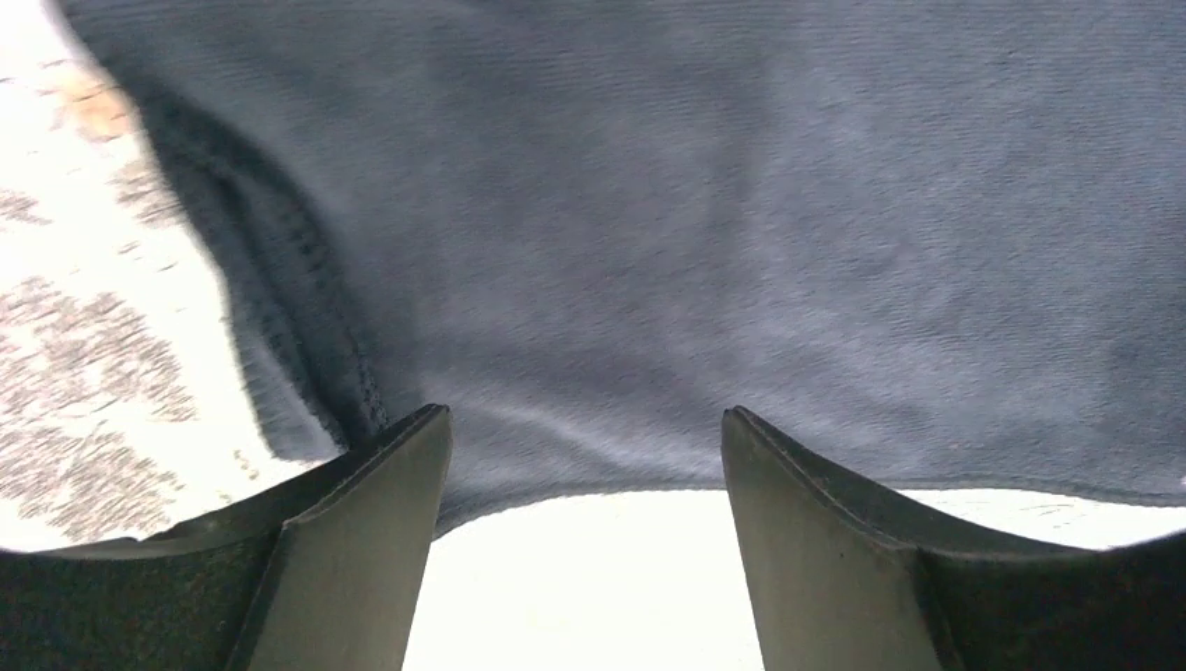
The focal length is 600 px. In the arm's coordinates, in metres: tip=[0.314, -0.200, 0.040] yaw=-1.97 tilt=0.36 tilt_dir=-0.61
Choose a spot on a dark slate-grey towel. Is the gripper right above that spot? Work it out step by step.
Dark slate-grey towel: at (590, 220)
Spot straight below the gripper: (579, 367)
Error right in the image ≈ 0.004 m
Error up in the image ≈ 0.042 m
Image right, in the arm's axes = (cos(yaw), sin(yaw)) = (cos(-1.97), sin(-1.97)) = (-0.389, -0.921)
Image up, in the arm's axes = (-sin(yaw), cos(yaw)) = (0.921, -0.389)
Move = error right × image right + error up × image up = 0.004 × (-0.389, -0.921) + 0.042 × (0.921, -0.389) = (0.037, -0.020) m
New position = tip + move = (0.314, -0.200) + (0.037, -0.020) = (0.351, -0.220) m
Distance to move = √(0.037² + (-0.020)²) = 0.042 m
Lined up (within 0.02 m)? 0.042 ≥ 0.02, so no
